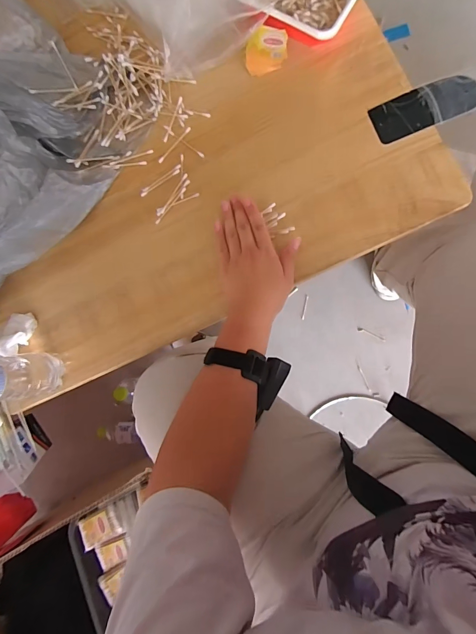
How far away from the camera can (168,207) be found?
521mm

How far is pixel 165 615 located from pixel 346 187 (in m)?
0.511

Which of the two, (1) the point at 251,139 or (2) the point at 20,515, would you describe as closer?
(1) the point at 251,139

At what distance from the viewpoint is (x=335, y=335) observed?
3.209 feet

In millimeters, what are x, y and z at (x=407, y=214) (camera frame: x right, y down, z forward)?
(239, -145, 476)

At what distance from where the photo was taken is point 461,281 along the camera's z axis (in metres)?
0.468

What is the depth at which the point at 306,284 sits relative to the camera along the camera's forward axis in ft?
3.230

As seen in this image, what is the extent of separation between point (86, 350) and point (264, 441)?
1.021ft

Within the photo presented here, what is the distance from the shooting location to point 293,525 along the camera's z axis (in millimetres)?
385

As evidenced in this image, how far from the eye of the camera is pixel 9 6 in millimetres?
504

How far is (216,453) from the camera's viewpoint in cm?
38.0

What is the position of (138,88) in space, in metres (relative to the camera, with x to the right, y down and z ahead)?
(-0.154, -0.355, 0.524)

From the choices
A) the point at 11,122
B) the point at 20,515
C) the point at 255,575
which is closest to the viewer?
the point at 255,575

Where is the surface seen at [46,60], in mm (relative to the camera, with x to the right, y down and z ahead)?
(-292, -391, 515)

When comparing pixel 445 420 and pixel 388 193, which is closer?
pixel 445 420

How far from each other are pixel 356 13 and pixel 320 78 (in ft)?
0.343

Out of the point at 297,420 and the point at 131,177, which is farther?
the point at 131,177

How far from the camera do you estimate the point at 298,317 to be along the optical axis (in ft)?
3.252

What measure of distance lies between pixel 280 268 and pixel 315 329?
560 mm

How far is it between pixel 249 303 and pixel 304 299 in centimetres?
57.8

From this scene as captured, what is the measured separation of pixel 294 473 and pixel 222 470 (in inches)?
3.82

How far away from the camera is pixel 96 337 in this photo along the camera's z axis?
1.749ft

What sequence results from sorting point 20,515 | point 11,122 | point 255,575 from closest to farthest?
1. point 255,575
2. point 11,122
3. point 20,515
